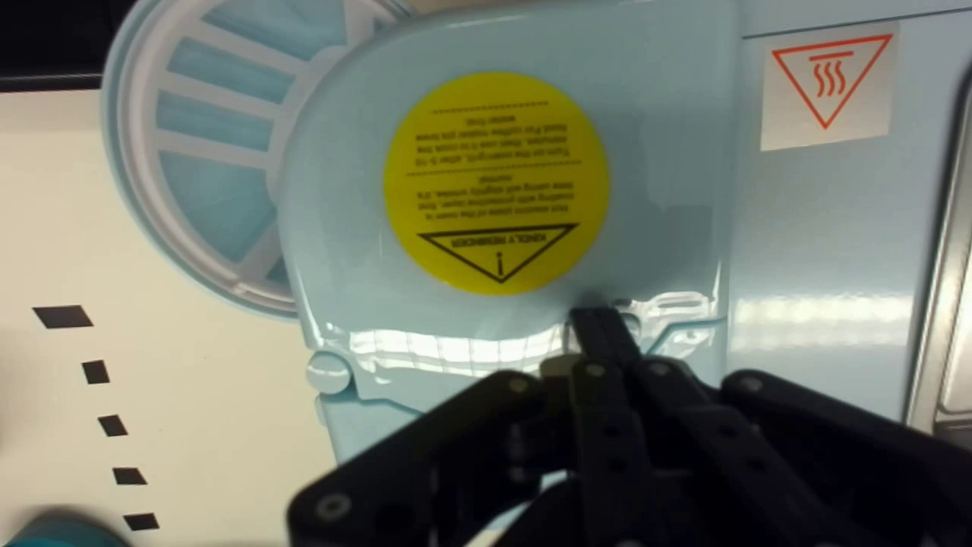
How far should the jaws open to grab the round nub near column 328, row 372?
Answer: 0.6 inches
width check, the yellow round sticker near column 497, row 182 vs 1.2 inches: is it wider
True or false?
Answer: true
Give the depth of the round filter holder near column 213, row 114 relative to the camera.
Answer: 7.5 inches
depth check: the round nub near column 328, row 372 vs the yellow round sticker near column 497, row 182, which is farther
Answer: the round nub
